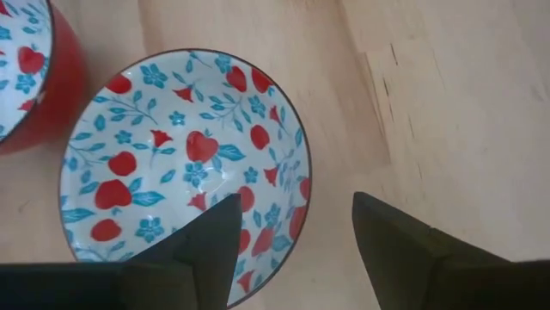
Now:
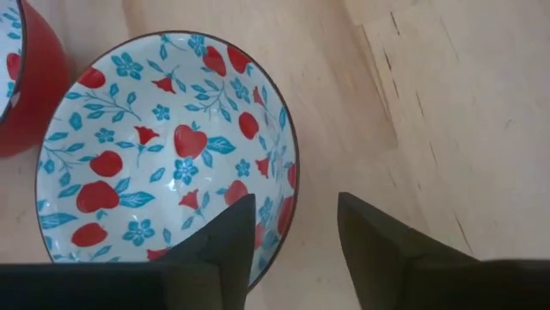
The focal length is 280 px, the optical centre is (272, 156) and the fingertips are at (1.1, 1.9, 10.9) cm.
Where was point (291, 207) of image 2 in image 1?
[303, 215]
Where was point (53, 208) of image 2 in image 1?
[74, 204]
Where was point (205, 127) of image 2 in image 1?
[217, 134]
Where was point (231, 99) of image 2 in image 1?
[246, 112]
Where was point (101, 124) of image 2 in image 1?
[122, 126]
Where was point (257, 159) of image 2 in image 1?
[265, 168]
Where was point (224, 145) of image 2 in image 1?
[234, 153]
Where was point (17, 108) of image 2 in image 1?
[41, 106]
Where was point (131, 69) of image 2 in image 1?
[157, 78]
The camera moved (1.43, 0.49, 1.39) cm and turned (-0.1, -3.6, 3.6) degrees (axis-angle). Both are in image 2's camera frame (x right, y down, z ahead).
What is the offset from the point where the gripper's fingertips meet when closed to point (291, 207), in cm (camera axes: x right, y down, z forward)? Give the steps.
Match in image 1: (303, 215)
Lens distortion: small
With the camera's turn undone = (303, 215) rotated by (0.1, 3.6, -3.6) degrees = (325, 212)
Disparity in x = 325 − 291 = 34 px
Pixels from centre = 325 − 272 = 53 px
Depth = (focal length × move right − pixels from centre × move ahead) ÷ disparity = (280 × 1.43 − 53 × 1.39) ÷ 34 = (400.4 − 73.67) ÷ 34 = 326.73 ÷ 34 = 9.6 cm
Right of the camera = (x − centre x) × depth ÷ focal length = (291 − 272) × 9.6 ÷ 280 = 0.7 cm
Down from the camera = (y − centre y) × depth ÷ focal length = (207 − 156) × 9.6 ÷ 280 = 1.7 cm
Offset = (right, down, depth) − fingertips = (0.7, 1.7, 9.6) − (1.1, 1.9, 10.9) = (-0.4, -0.2, -1.3) cm
Would the fingertips close on that exact spot? yes
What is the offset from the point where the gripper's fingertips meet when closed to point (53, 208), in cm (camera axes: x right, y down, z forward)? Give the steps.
Match in image 1: (74, 204)
Lens distortion: small
With the camera's turn undone = (74, 204) rotated by (0.1, 3.6, -3.6) degrees = (103, 213)
Disparity in x = 103 − 53 = 50 px
Pixels from centre = 103 − 272 = -169 px
Depth = (focal length × move right − pixels from centre × move ahead) ÷ disparity = (280 × 1.43 − (-169) × 1.39) ÷ 50 = (400.4 − (-234.91)) ÷ 50 = 635.31 ÷ 50 = 12.7 cm
Right of the camera ≈ -10.1 cm
Down from the camera ≈ 2.4 cm
Offset = (right, down, depth) − fingertips = (-10.1, 2.4, 12.7) − (1.1, 1.9, 10.9) = (-11.2, 0.5, 1.8) cm
Would the fingertips close on that exact spot? no
